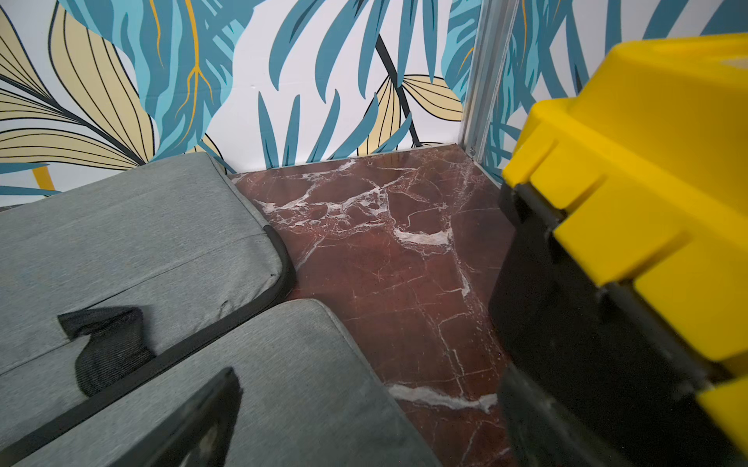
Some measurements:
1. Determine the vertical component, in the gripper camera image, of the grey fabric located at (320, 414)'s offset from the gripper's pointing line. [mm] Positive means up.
-65
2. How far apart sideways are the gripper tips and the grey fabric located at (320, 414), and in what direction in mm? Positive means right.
-28
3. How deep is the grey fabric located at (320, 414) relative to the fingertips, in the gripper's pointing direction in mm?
27
